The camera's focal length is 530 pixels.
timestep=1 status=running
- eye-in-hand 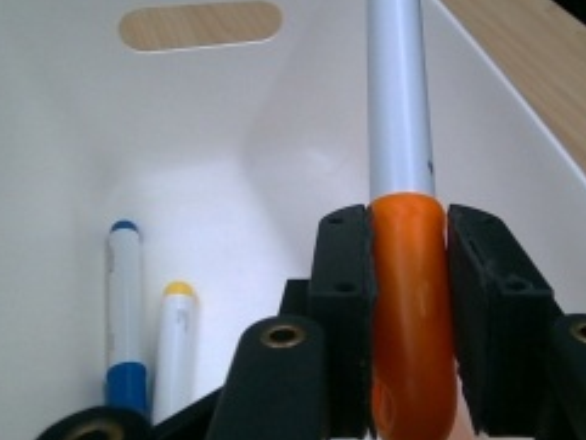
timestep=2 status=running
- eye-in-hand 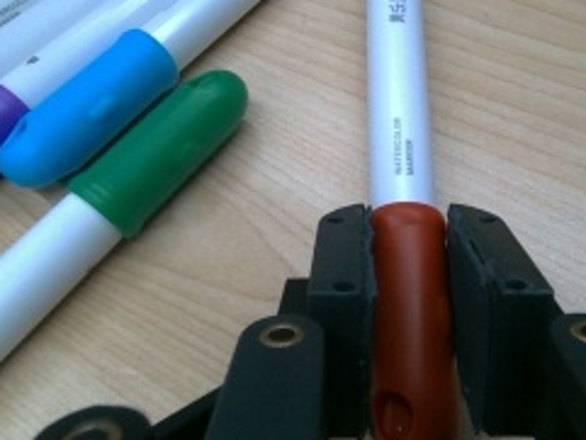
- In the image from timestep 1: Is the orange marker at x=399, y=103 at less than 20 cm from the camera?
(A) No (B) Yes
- (B) Yes
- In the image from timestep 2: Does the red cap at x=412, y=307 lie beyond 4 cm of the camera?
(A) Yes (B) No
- (A) Yes
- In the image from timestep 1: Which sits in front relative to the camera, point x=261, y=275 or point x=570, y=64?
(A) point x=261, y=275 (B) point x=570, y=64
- (A) point x=261, y=275
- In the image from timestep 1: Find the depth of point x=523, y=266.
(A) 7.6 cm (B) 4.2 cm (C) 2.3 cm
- (A) 7.6 cm
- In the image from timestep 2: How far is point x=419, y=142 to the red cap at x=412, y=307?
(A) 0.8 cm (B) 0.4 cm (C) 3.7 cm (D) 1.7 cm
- (C) 3.7 cm
